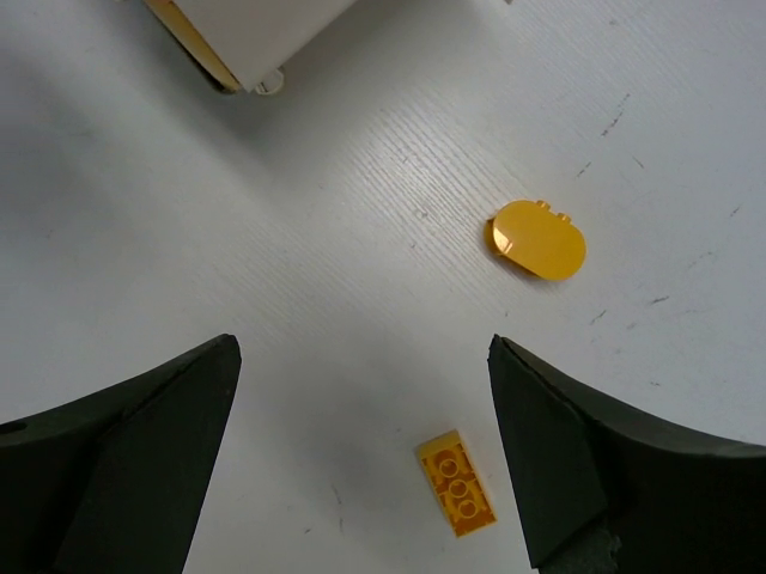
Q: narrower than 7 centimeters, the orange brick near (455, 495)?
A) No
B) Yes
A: B)
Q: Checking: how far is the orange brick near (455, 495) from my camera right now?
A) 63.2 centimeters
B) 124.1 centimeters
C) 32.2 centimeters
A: C)
